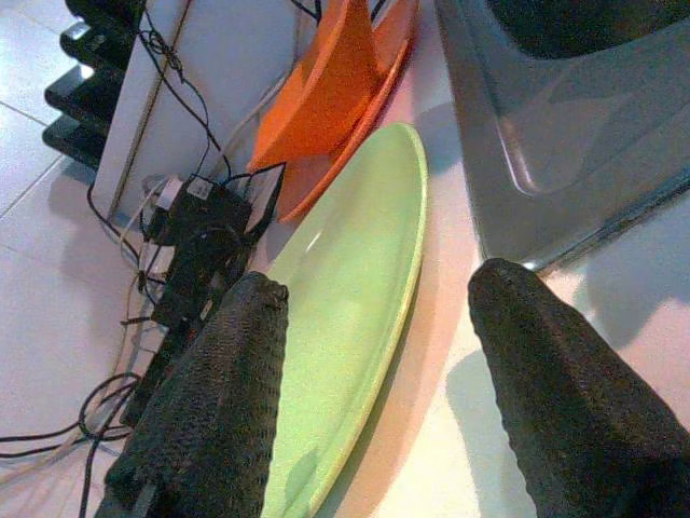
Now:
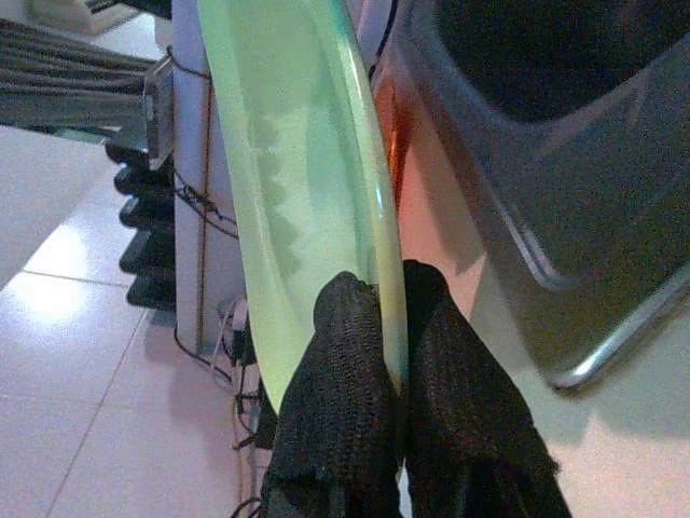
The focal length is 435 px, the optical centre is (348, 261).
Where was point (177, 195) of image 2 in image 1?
[139, 38]
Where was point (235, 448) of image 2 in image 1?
[123, 323]
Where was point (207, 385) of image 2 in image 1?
[109, 255]
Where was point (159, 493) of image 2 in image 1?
[26, 343]
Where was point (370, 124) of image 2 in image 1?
moved
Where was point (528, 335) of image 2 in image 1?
[488, 233]
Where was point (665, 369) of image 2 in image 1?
[615, 264]
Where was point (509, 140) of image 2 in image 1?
[524, 65]
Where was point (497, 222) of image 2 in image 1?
[486, 137]
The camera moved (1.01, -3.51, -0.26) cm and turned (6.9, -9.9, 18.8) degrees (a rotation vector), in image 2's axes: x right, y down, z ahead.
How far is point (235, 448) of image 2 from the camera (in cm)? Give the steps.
In image 1: (123, 323)
Lens distortion: small
Corrected for the turn = (123, 323) rotated by (-6.9, 9.9, -18.8) degrees = (243, 427)
Shift in y = 427 - 448 = -21 px
Pixels from centre = 427 - 261 = 166 px
Depth = (focal length * move down - pixels from centre * move ahead) / shift = (435 * (-3.51) - 166 * (-0.26)) / (-21) = (-1526.85 - (-43.16)) / (-21) = -1483.69 / (-21) = 70.7 cm
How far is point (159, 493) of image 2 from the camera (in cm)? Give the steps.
In image 1: (26, 343)
Lens distortion: small
Corrected for the turn = (26, 343) rotated by (-6.9, 9.9, -18.8) degrees = (166, 470)
Shift in y = 470 - 493 = -23 px
Pixels from centre = 470 - 261 = 209 px
Depth = (focal length * move down - pixels from centre * move ahead) / shift = (435 * (-3.51) - 209 * (-0.26)) / (-23) = (-1526.85 - (-54.34)) / (-23) = -1472.51 / (-23) = 64.0 cm
